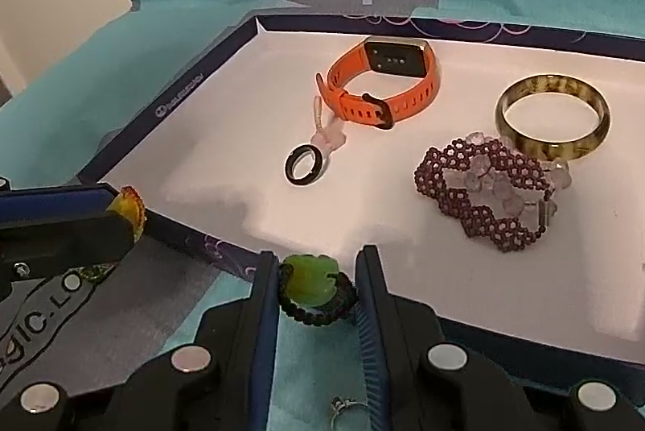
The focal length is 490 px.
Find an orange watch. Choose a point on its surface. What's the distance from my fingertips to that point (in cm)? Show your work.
Where the fingertips would meet: at (318, 280), depth ~ 12.9 cm
Orange watch: at (402, 57), depth ~ 29.5 cm
Ahead = object depth - fingertip depth = 29.5 - 12.9 = 16.6 cm
Right of the fingertips ~ 5.3 cm
Down from the fingertips ~ -8.9 cm
Total distance = sqrt(ahead**2 + right**2 + down**2) = sqrt(16.6**2 + 5.3**2 + (-8.9)**2) = 19.6 cm
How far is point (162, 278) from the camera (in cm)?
23.4
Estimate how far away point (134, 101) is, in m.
0.386
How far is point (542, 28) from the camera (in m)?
0.255
